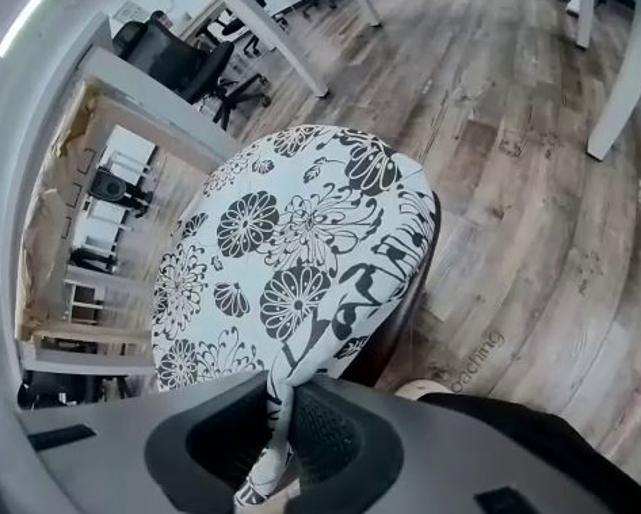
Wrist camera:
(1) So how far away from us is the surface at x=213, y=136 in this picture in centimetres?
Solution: approximately 36.8 centimetres
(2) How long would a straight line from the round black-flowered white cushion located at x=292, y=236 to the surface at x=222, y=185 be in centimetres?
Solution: approximately 16.6 centimetres
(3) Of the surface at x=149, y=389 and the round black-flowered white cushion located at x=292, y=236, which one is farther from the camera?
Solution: the surface at x=149, y=389
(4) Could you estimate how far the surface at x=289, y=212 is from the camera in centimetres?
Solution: approximately 20.6 centimetres
